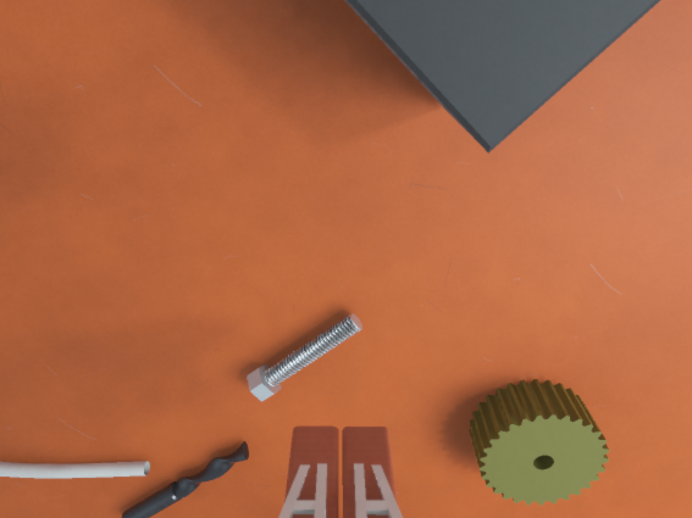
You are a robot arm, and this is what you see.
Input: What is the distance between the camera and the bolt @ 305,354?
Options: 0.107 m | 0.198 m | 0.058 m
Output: 0.198 m
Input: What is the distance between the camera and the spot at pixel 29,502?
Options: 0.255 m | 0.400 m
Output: 0.255 m
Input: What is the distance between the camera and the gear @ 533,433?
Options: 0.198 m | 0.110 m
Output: 0.198 m
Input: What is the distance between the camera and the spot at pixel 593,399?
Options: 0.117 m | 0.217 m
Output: 0.217 m
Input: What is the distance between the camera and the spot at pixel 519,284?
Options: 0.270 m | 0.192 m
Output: 0.192 m
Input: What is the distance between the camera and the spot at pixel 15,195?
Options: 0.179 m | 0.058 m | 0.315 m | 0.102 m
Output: 0.179 m
